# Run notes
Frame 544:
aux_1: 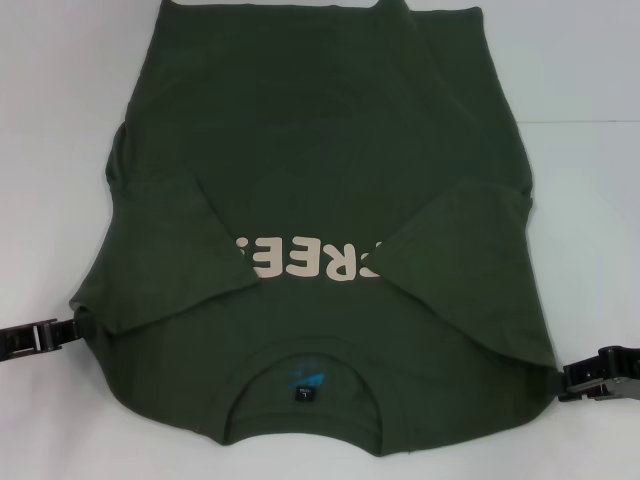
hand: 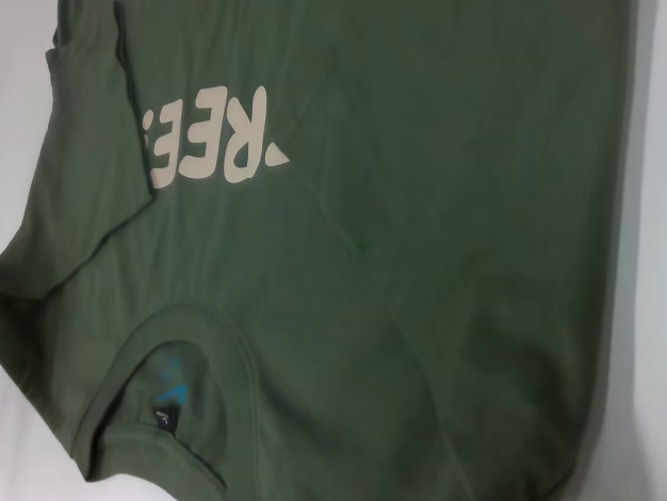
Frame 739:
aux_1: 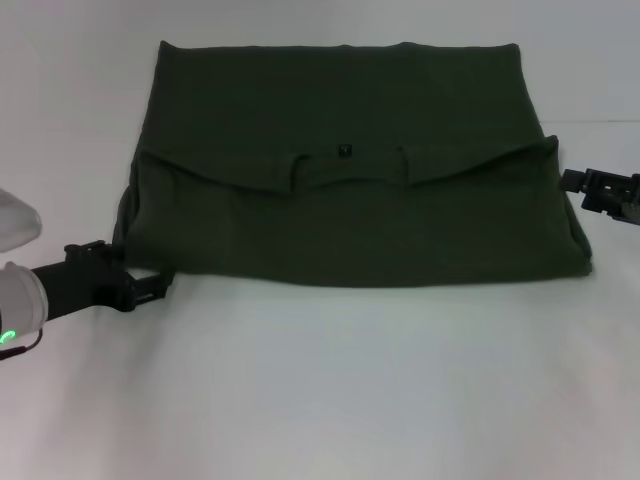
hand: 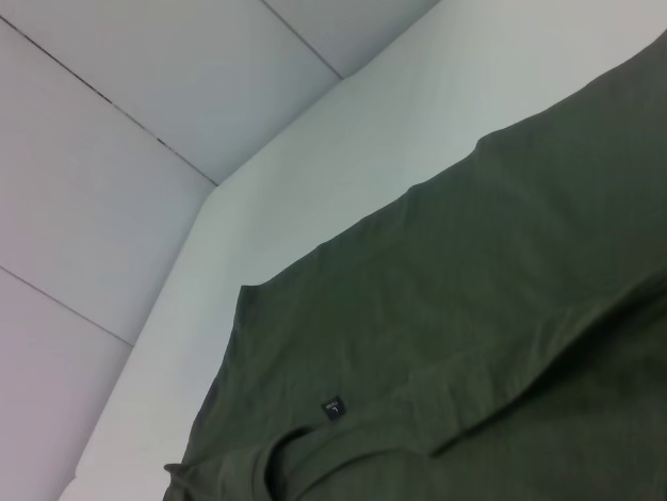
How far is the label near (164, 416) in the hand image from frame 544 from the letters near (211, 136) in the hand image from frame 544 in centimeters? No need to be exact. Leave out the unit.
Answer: 16
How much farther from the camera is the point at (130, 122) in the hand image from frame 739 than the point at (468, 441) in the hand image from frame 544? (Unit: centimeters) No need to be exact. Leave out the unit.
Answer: 96
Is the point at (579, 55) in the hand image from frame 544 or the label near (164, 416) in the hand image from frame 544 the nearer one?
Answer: point at (579, 55) in the hand image from frame 544
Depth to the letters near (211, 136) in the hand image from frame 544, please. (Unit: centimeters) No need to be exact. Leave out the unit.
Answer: 37
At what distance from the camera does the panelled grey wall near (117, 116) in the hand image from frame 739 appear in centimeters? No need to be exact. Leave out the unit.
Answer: 117
